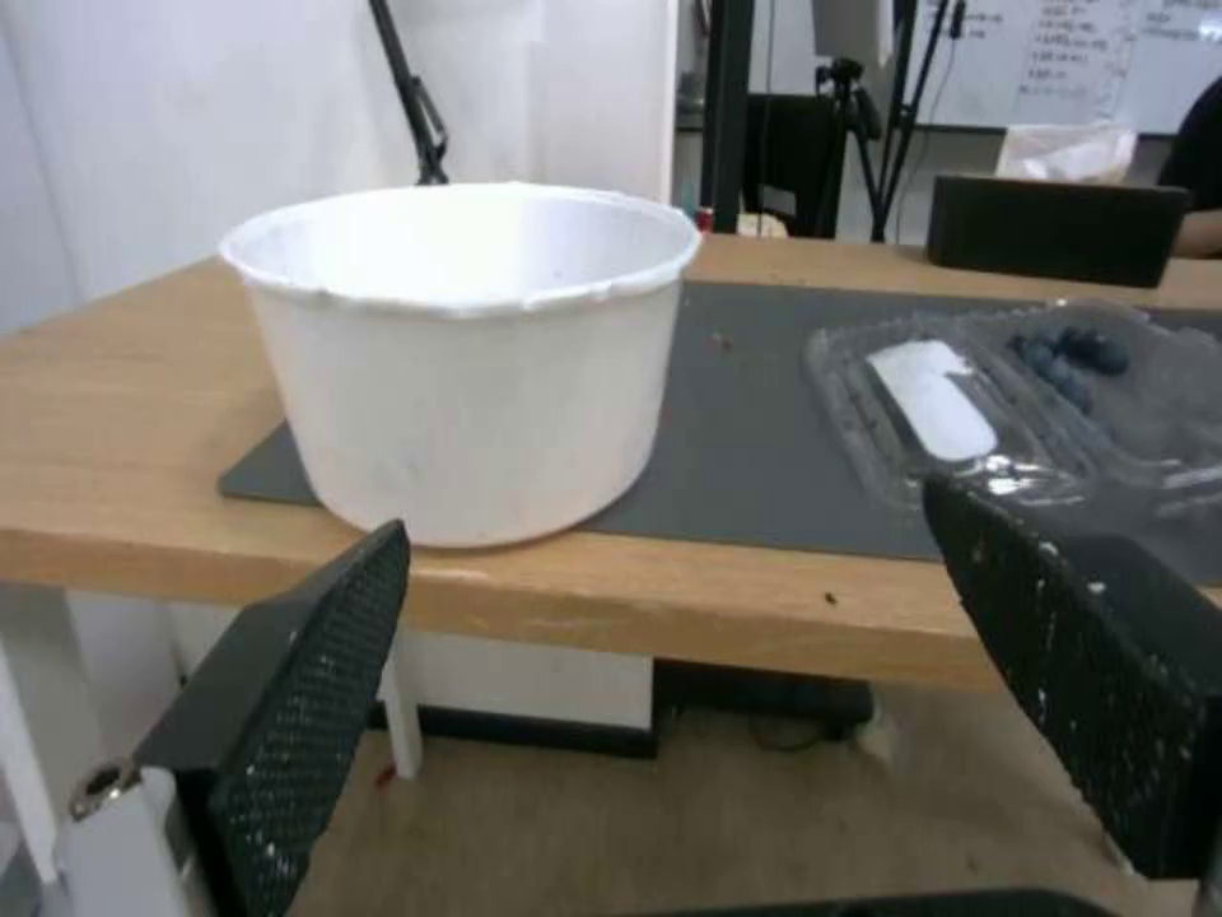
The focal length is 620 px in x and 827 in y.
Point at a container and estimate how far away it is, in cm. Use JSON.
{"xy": [469, 335], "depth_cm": 21.4}
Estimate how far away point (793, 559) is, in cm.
27.1
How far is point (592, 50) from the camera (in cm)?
76.8
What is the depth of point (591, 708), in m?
1.162
